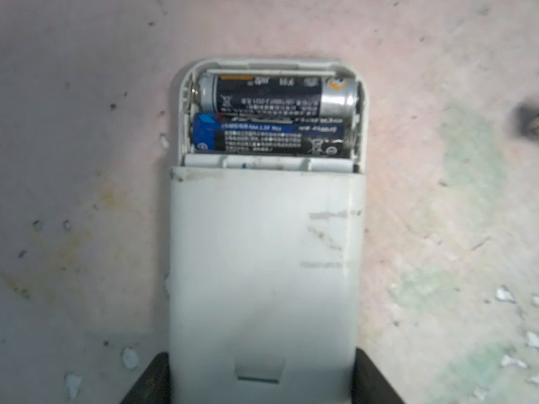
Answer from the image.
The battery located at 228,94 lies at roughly 0.084 m from the camera.
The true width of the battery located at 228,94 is 0.010 m.
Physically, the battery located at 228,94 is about 0.045 m in length.
